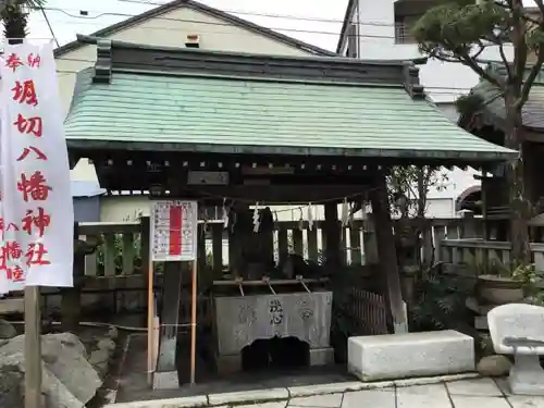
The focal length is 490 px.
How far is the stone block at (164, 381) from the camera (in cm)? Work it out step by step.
Opposite edges: (152, 380), (178, 380)
True span ≈ 32.2 cm
Span in pixels = 178 - 152 = 26 px
Depth = focal length * true span / span in pixels = 490 * 32.2 / 26 = 606.8 cm
